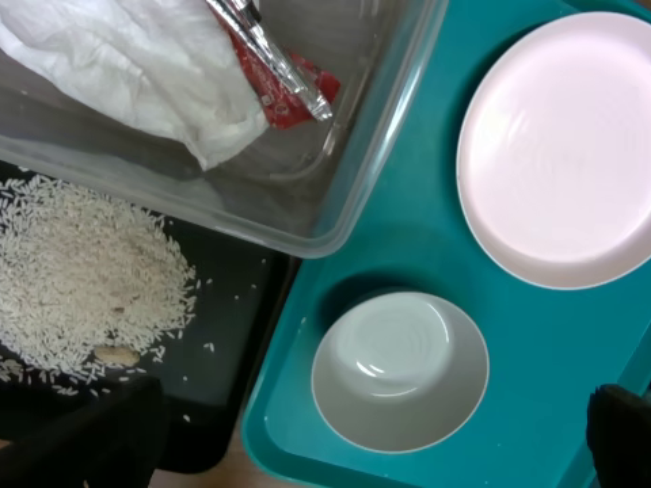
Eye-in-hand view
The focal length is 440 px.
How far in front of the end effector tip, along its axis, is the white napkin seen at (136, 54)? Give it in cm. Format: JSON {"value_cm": 18.6}
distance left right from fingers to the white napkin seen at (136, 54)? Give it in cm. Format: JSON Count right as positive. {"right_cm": -13.2}
